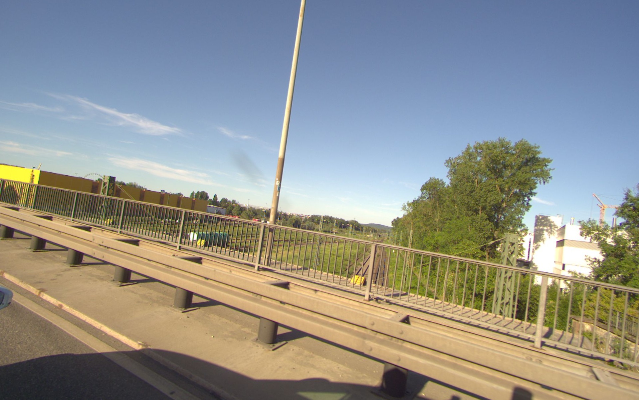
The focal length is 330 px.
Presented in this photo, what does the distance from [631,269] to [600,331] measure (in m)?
7.12

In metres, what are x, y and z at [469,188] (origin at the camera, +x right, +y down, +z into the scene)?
(35.18, -4.67, 77.64)

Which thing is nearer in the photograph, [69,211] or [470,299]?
[69,211]

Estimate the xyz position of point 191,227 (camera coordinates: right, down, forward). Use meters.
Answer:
(-3.13, 0.43, 7.95)

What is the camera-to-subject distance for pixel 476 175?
3124 inches

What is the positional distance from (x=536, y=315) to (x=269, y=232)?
56.5 meters

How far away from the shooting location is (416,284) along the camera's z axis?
71284mm

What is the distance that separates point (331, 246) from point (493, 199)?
80.7 meters

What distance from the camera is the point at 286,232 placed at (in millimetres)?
6624

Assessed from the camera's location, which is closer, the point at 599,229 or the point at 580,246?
the point at 599,229

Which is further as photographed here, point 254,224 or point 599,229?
point 599,229

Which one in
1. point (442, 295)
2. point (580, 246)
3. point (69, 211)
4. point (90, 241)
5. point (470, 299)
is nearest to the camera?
point (90, 241)

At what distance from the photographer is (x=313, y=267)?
210ft

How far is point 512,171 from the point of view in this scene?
79341 millimetres

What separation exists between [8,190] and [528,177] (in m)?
88.1

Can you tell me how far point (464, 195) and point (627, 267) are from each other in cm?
5798

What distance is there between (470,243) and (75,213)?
136ft

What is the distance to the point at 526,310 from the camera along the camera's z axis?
4926cm

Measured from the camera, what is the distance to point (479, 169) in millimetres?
76777

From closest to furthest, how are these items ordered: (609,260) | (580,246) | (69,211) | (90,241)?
(90,241) → (69,211) → (609,260) → (580,246)

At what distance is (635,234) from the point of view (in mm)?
25083

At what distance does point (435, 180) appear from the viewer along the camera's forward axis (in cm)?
7916

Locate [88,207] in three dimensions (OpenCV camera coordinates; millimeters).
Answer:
(-7156, -48, 10097)
